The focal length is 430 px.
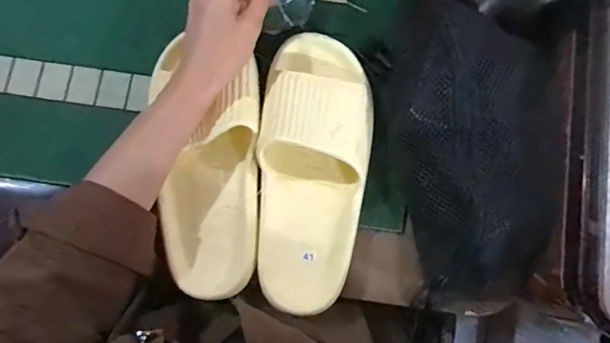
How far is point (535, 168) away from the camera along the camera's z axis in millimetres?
406

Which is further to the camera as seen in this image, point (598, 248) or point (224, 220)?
point (224, 220)

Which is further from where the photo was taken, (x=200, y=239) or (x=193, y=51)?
(x=200, y=239)

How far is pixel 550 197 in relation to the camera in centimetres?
40.3

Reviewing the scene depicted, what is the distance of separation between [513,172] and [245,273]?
0.27 m

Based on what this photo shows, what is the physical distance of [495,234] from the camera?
41.6cm

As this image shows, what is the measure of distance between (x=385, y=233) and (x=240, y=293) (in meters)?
0.15

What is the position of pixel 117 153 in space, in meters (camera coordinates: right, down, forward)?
(-0.159, -0.015, 0.366)

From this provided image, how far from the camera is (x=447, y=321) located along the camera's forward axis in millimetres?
654

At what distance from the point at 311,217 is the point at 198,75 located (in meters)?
0.16

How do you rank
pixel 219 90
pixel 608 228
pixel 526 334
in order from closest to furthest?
pixel 608 228 → pixel 219 90 → pixel 526 334

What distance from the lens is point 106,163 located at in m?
0.37

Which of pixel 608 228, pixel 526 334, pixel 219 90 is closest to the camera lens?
pixel 608 228

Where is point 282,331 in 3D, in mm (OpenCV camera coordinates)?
(-19, 133, 357)

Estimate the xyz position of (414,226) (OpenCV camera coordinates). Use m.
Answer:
(0.109, 0.055, 0.426)

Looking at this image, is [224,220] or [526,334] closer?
[224,220]

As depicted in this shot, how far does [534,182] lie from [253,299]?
0.954ft

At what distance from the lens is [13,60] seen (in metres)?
0.46

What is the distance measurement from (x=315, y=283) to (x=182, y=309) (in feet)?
0.43

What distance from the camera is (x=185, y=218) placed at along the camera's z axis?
15.80 inches

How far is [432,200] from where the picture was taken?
0.43 m

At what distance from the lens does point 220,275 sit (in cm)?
38.8

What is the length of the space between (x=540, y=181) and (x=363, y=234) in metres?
0.17
